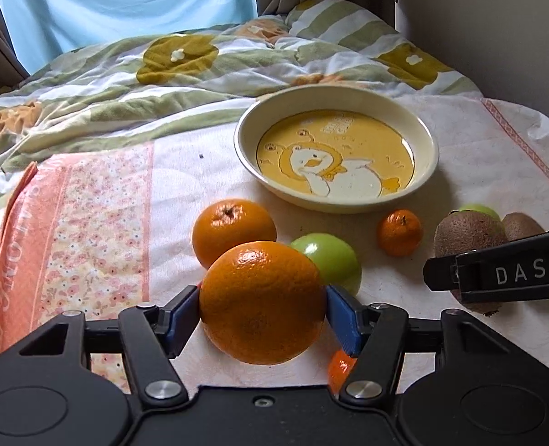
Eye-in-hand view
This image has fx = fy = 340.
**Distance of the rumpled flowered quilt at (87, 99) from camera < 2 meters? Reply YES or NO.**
YES.

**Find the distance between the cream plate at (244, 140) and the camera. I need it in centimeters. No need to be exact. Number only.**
33

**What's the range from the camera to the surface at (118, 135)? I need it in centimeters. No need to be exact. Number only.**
75

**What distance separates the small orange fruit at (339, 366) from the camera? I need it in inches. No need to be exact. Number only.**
7

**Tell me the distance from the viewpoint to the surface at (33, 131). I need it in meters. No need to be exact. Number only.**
0.77

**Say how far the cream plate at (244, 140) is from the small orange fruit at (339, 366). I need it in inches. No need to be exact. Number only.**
9

